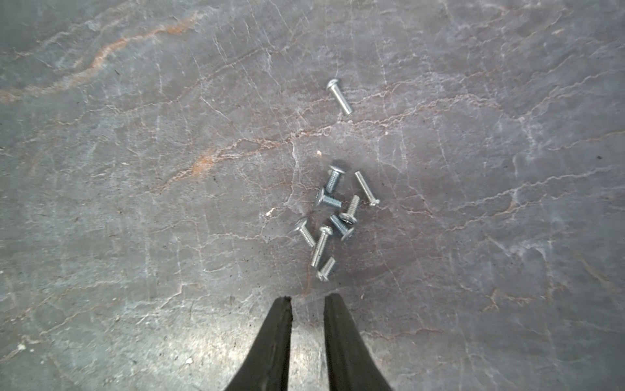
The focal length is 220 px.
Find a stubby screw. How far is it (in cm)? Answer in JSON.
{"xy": [374, 201], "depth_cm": 13.1}
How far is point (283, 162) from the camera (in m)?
0.144
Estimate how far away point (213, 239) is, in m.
0.140
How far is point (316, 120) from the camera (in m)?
0.147
